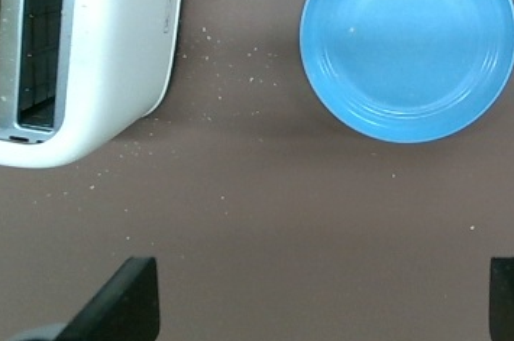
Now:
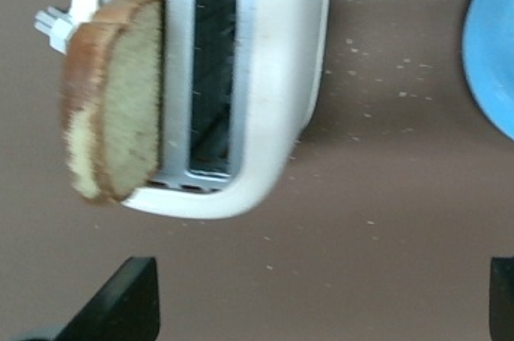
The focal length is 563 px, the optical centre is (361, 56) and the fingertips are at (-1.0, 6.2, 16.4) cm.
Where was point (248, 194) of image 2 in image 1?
[69, 146]
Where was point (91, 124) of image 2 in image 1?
out of view
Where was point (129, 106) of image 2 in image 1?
out of view
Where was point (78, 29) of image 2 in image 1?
out of view
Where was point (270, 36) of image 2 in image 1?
[89, 6]
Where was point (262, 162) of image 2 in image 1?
[82, 116]
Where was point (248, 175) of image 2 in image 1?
[68, 128]
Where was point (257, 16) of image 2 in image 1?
out of view
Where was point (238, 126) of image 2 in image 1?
[61, 84]
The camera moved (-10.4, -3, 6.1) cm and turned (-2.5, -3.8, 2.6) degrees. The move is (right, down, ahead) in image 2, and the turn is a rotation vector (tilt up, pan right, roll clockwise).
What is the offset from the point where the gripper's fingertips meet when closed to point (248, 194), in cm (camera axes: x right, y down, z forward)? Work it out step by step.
Match in image 1: (69, 146)
Lens distortion: small
Corrected for the turn = (69, 146) rotated by (2.5, 3.8, -2.6) degrees = (120, 130)
Shift in x = 120 - 248 = -128 px
Pixels from centre = 120 - 361 = -241 px
Depth = (focal length · move right - pixels from centre · move ahead) / shift = (563 · (-10.4) - (-241) · 6.1) / (-128) = (-5855.2 - (-1470.1)) / (-128) = -4385.1 / (-128) = 34.3 cm
Right of the camera = (x - centre x) · depth / focal length = (248 - 361) · 34.3 / 563 = -6.9 cm
Down from the camera = (y - centre y) · depth / focal length = (194 - 56) · 34.3 / 563 = 8.4 cm
Offset = (right, down, depth) - fingertips = (-6.9, 8.4, 34.3) - (-1.0, 6.2, 16.4) = (-5.9, 2.2, 17.9) cm
Would closing now pinch that exact spot? no
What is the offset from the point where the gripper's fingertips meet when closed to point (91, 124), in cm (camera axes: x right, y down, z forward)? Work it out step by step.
Match in image 1: out of view, so can't triangulate
Depth ≈ 25.2 cm
Right of the camera = (x - centre x) · depth / focal length = (91 - 361) · 25.2 / 563 = -12.1 cm
Down from the camera = (y - centre y) · depth / focal length = (124 - 56) · 25.2 / 563 = 3.0 cm
Offset = (right, down, depth) - fingertips = (-12.1, 3.0, 25.2) - (-1.0, 6.2, 16.4) = (-11.1, -3.2, 8.8) cm
Would closing now pinch that exact spot? no
